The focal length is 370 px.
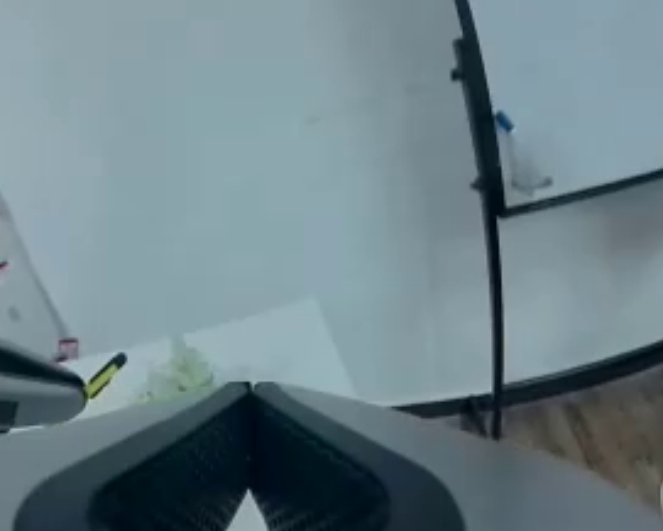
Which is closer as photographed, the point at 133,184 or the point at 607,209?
the point at 607,209

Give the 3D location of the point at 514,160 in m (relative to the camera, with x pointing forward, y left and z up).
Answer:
(0.605, -0.320, 0.171)

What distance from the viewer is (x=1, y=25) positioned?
79.1 centimetres

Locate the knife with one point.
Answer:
[106,375]

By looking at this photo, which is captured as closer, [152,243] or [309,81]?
[309,81]

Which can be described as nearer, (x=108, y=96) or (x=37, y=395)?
(x=37, y=395)

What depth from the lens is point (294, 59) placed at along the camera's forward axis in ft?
2.742

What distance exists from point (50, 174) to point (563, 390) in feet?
6.285

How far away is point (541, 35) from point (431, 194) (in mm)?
484

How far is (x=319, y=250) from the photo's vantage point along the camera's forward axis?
1.052 m

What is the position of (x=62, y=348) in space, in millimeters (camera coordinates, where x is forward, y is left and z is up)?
(1292, 1094, -385)

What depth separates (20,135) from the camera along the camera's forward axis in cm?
96.9

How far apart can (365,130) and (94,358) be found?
82.3 centimetres

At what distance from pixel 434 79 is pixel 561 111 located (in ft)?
1.166

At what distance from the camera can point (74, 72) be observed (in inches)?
34.15

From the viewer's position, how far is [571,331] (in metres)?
1.083

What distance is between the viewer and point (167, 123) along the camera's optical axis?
927 mm

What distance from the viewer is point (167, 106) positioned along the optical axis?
90.4cm
